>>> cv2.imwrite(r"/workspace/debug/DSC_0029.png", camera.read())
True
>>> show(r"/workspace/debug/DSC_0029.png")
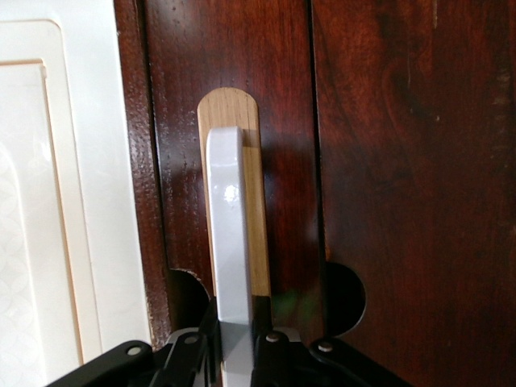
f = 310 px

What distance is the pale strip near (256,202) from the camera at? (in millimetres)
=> 149
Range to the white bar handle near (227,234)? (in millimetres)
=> 127
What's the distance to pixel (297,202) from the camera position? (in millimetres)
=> 154
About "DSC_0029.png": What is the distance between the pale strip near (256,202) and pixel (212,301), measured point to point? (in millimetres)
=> 52
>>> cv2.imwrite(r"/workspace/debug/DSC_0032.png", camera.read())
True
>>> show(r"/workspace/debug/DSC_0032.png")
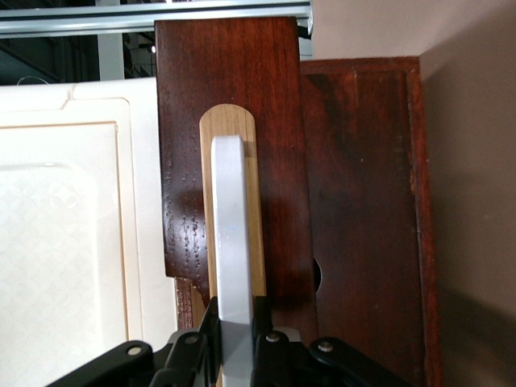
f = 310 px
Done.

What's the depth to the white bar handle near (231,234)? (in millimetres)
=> 134
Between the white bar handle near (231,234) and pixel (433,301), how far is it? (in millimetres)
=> 191
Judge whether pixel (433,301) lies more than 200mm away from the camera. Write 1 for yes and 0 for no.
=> 1
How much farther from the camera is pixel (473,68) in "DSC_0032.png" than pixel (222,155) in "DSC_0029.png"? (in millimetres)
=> 62
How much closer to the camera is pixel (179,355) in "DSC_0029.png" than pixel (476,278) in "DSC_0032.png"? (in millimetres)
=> 96
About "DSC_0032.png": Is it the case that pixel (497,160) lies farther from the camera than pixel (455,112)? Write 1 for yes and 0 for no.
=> 0
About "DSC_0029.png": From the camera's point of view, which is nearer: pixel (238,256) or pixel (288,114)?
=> pixel (238,256)
